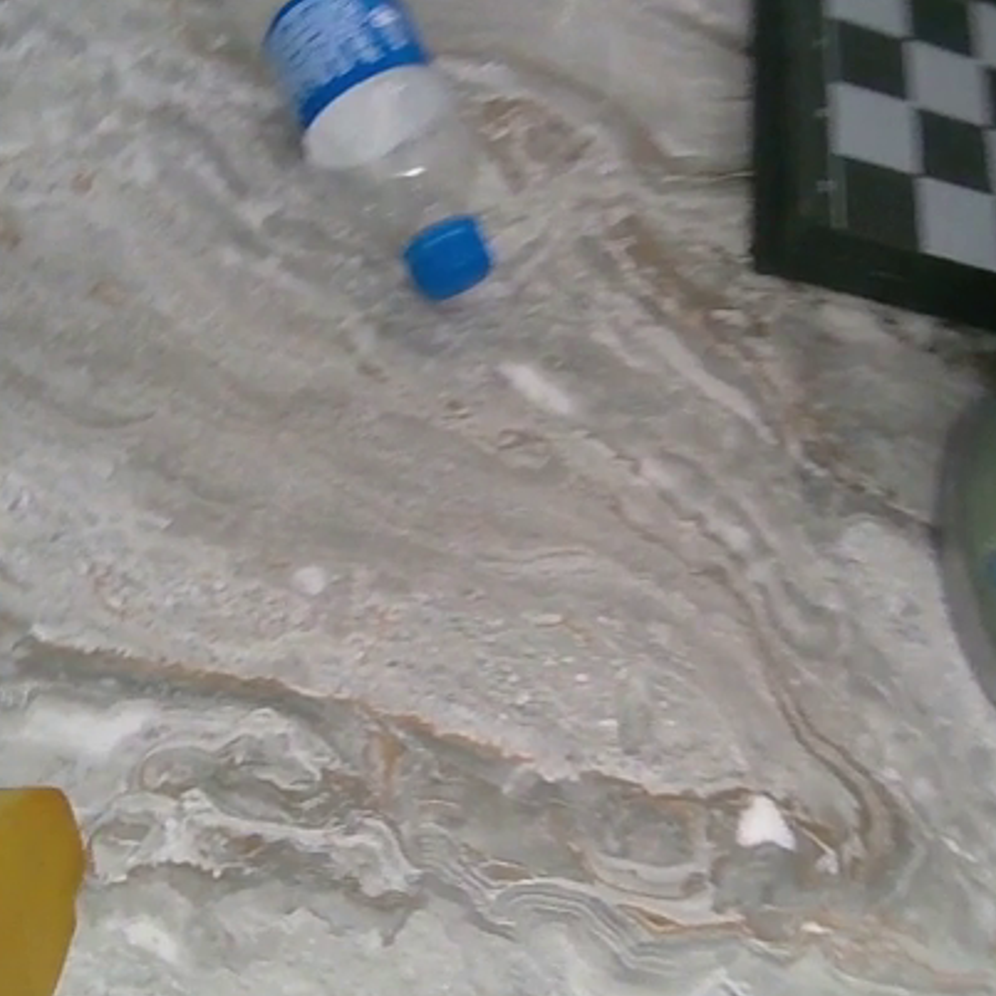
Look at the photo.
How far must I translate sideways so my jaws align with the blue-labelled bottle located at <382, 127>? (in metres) Measured left/right from the fingertips, the blue-labelled bottle located at <382, 127> sits 0.057 metres left.
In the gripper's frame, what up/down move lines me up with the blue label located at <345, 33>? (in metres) In the tool frame, the vertical correction needed to align with the blue label located at <345, 33> is 0.065 metres up.
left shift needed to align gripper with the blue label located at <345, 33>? yes
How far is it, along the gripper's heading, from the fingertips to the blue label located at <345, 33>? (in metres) Only counting the approach direction, the blue label located at <345, 33> is forward of the fingertip plane by 0.305 metres.
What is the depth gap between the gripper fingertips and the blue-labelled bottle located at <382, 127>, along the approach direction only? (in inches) Measured along the approach axis, the fingertips are short of the blue-labelled bottle located at <382, 127> by 11.6 inches.
